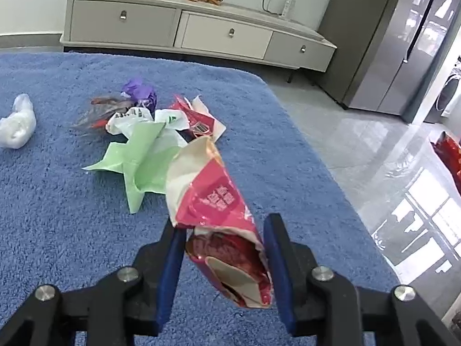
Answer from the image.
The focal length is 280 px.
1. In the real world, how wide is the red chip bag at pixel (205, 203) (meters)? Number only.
0.028
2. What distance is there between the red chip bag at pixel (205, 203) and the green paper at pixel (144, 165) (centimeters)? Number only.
14.6
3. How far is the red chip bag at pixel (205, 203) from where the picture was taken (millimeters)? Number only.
107
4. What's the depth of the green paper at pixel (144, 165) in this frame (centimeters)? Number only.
23.8
